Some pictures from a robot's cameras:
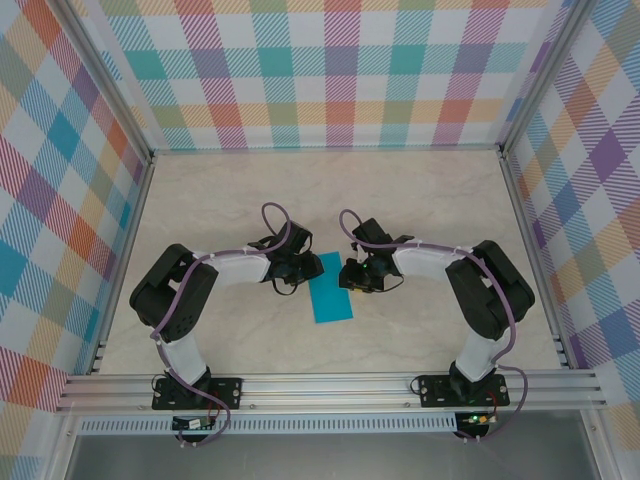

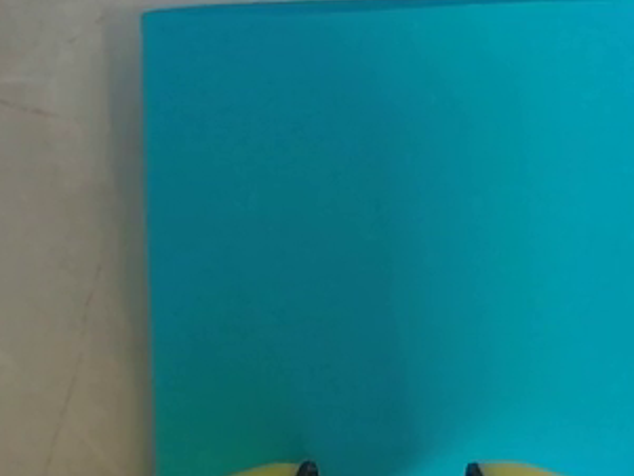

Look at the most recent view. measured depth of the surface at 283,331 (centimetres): 8.8
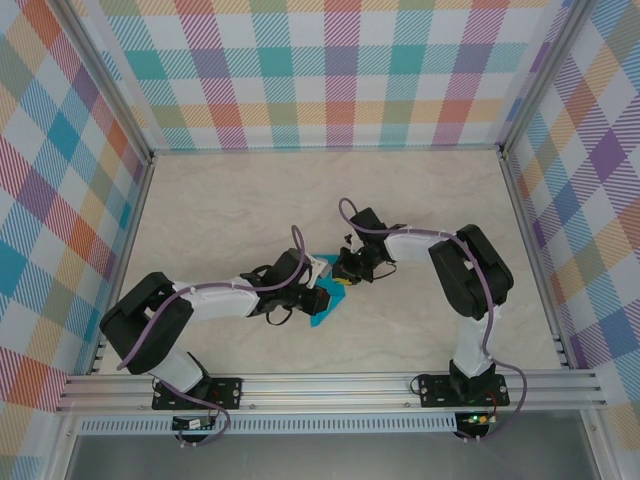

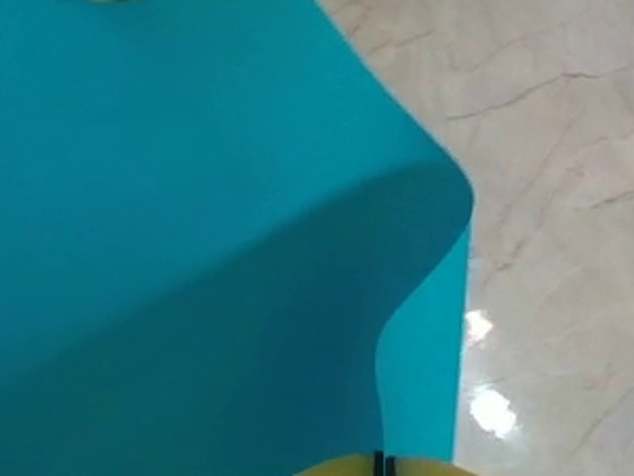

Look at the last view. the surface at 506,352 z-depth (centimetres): 13.7
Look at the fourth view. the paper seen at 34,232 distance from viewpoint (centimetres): 11.0
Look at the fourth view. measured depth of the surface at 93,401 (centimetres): 11.3
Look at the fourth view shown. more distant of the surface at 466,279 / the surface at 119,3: surface at 466,279
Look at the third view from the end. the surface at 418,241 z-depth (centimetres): 9.2
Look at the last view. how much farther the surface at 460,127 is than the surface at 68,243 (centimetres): 2.3
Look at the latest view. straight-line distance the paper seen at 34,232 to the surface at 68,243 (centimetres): 0.4
